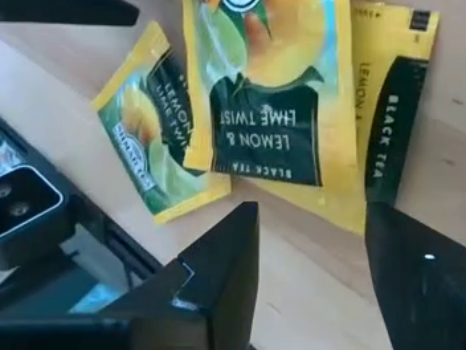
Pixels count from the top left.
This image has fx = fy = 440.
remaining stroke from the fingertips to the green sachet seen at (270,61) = 2 cm
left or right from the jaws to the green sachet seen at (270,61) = Left
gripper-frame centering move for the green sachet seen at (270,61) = Left 1 cm, up 4 cm
